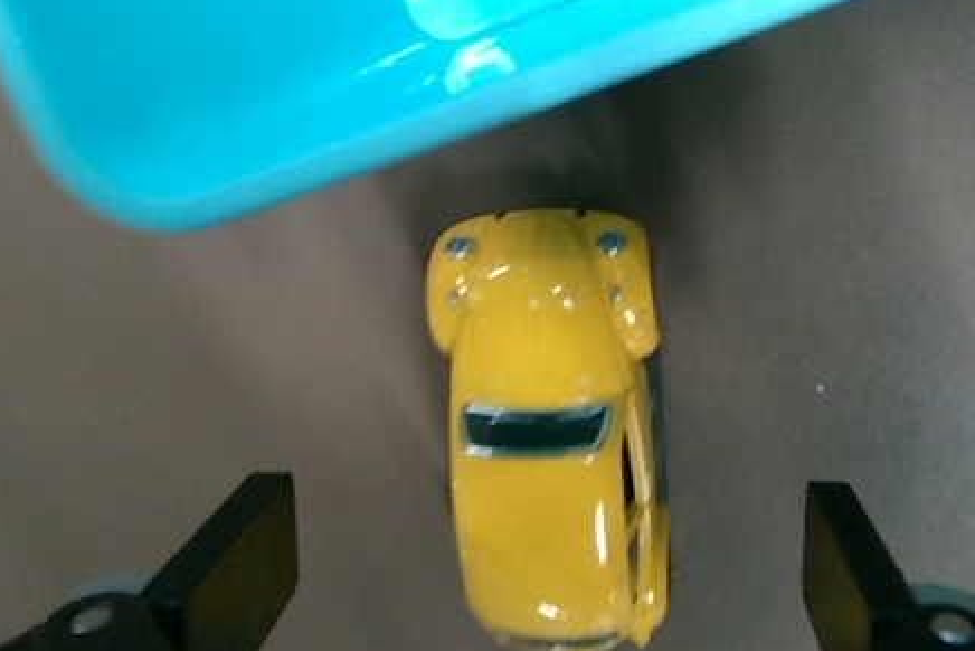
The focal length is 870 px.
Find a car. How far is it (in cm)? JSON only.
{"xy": [548, 426], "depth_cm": 16.8}
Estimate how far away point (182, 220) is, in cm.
11.3
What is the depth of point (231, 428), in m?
0.21
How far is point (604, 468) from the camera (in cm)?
16.9
